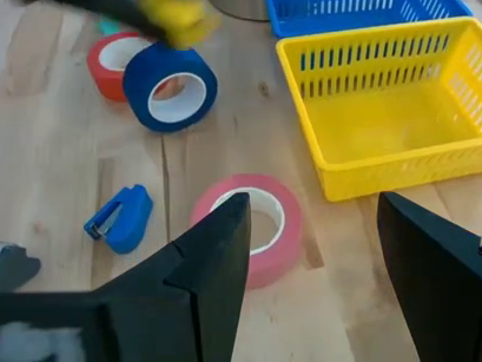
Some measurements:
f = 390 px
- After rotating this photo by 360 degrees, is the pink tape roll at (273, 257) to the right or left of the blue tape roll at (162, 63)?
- right
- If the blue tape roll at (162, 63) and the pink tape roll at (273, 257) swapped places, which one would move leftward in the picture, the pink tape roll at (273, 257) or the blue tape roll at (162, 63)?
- the pink tape roll
